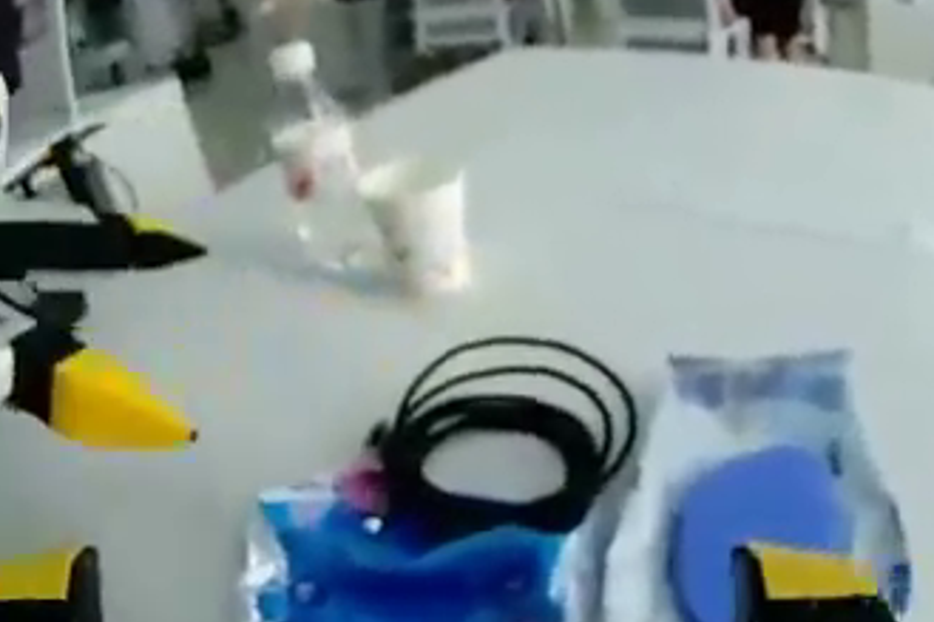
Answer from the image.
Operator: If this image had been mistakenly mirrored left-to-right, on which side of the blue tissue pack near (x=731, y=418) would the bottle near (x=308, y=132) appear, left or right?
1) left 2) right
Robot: 2
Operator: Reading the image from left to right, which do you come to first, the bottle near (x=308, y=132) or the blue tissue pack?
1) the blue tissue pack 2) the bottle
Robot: 2
